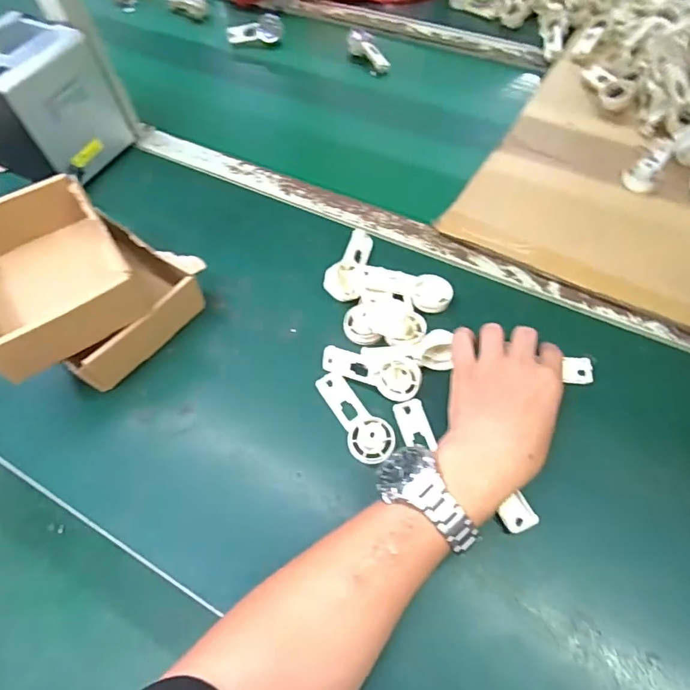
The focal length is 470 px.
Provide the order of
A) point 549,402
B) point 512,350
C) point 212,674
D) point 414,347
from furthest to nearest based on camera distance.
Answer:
point 414,347, point 512,350, point 549,402, point 212,674

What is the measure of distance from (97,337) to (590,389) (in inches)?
18.27

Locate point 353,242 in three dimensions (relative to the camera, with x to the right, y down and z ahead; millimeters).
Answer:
(9, -112, 517)

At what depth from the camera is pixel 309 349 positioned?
48.3 centimetres

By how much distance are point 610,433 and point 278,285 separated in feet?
1.196

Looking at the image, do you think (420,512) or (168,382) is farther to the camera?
(168,382)

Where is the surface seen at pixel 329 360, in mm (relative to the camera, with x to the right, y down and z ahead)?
(-15, 15, 455)

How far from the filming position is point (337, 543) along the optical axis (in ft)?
1.055

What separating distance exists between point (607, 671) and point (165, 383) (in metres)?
0.433

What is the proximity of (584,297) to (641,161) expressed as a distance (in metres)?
0.210

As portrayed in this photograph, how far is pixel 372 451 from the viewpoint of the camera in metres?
0.414

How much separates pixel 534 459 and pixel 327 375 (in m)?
0.194

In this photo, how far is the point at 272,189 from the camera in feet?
1.993

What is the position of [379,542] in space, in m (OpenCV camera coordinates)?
(0.023, 0.132, 0.318)

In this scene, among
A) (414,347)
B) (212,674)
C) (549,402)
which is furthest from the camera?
(414,347)

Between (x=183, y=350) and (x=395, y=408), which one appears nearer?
(x=395, y=408)

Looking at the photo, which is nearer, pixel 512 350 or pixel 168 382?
pixel 512 350

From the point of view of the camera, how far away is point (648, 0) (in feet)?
2.321

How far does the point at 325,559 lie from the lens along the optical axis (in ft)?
1.033

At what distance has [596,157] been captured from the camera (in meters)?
0.576

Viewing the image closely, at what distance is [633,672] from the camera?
333 millimetres

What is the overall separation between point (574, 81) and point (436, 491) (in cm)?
64.1

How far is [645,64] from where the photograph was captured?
63.6cm
